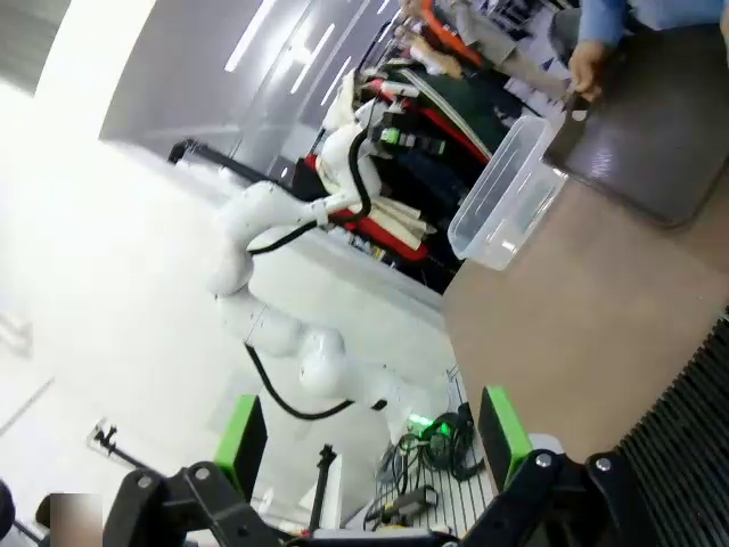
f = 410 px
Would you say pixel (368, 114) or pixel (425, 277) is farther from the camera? pixel (425, 277)
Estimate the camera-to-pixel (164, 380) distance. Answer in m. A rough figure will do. 2.3
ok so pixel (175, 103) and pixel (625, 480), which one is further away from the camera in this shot pixel (175, 103)
